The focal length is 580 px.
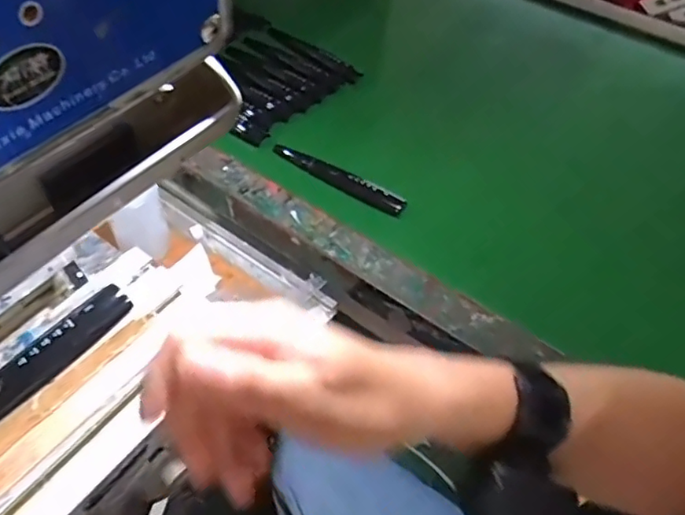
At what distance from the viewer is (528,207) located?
1183 mm

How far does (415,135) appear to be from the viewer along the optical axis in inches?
48.53

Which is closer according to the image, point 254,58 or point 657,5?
point 254,58

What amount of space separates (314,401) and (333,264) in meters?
0.371

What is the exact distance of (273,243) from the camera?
2.259 feet

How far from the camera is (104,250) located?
53.7 centimetres

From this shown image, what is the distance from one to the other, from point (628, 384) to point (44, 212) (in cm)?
34.9

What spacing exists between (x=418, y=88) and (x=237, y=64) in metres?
0.473

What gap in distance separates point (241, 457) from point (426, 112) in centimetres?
99.6

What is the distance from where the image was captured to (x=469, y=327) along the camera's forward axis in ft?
1.888

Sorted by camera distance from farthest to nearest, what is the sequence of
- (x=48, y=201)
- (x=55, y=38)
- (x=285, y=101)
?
1. (x=285, y=101)
2. (x=48, y=201)
3. (x=55, y=38)

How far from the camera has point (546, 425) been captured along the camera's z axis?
1.095 feet

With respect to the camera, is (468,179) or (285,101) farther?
(468,179)

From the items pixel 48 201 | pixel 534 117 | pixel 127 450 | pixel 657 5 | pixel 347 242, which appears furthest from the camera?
pixel 657 5

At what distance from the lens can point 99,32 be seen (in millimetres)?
156

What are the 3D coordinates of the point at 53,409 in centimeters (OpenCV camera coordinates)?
(-17.9, 9.4, 35.7)

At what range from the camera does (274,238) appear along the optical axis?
673 mm

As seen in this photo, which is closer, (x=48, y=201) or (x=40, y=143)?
(x=40, y=143)

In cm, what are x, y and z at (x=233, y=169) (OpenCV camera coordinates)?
(-13.2, -10.6, 68.9)

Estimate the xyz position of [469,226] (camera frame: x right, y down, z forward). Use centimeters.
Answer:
(27.7, -7.0, 128.2)

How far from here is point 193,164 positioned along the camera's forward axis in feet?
2.238

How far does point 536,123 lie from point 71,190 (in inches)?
39.62

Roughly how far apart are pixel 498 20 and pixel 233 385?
918 mm
